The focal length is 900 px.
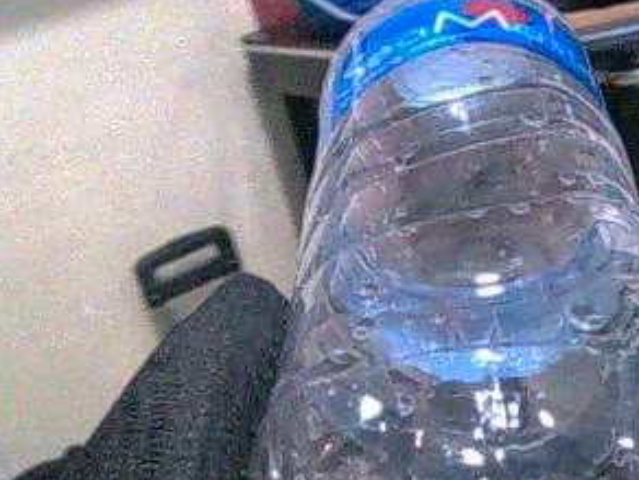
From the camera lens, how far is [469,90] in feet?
0.372

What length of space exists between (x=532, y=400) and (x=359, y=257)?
28mm

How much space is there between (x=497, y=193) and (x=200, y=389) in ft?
0.127

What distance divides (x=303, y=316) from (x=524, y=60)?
0.169ft

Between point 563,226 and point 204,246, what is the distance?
1.119m

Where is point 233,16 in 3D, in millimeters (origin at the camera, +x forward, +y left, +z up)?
(1189, 115, 299)

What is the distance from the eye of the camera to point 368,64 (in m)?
0.129

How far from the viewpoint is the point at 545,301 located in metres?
0.080

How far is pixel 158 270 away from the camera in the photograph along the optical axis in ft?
3.864

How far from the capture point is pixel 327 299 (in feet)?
0.298

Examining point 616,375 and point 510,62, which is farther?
point 510,62

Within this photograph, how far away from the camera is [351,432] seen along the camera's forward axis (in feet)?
0.243

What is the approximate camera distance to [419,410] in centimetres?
7.4

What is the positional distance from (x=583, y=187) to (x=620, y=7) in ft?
2.341

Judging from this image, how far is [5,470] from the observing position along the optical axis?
120.0 cm

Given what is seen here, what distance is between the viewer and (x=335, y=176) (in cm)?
11.6

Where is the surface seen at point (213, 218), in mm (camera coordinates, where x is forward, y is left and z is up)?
(1230, 146, 31)

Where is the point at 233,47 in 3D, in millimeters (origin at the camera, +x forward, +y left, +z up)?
(1197, 116, 259)

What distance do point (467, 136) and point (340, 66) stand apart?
1.56 inches
